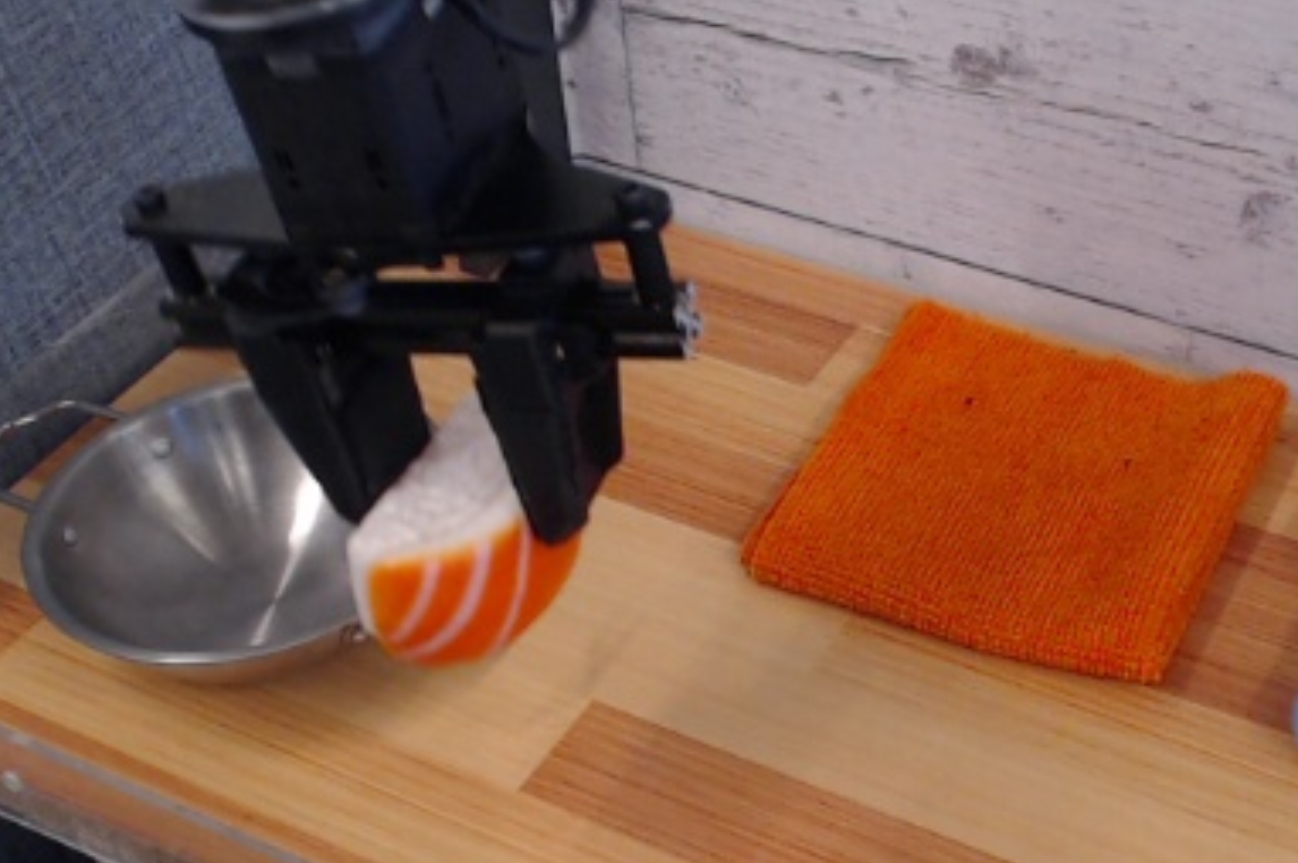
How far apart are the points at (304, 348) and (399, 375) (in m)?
0.034
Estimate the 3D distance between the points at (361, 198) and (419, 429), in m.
0.073
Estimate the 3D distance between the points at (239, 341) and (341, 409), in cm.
2.2
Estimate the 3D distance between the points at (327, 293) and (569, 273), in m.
0.049
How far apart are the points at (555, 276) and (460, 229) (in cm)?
1.7
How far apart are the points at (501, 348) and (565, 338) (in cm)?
1.1
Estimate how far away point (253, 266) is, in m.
0.367
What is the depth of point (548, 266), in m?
0.352
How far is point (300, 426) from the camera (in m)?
0.375
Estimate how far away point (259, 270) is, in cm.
36.6
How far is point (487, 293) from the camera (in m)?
0.362
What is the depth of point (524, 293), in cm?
35.2
